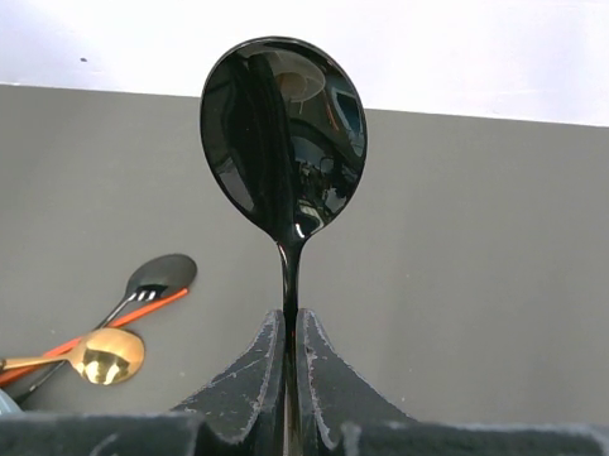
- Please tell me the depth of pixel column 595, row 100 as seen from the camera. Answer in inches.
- 15.4 inches.
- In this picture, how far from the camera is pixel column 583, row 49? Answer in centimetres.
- 36.4 centimetres.
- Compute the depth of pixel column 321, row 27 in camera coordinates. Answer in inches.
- 15.9 inches.
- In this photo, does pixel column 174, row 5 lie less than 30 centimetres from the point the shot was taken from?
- No.
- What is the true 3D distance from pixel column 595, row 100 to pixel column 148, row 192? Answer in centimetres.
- 37.3 centimetres.
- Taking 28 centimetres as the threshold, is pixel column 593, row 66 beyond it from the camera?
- Yes.
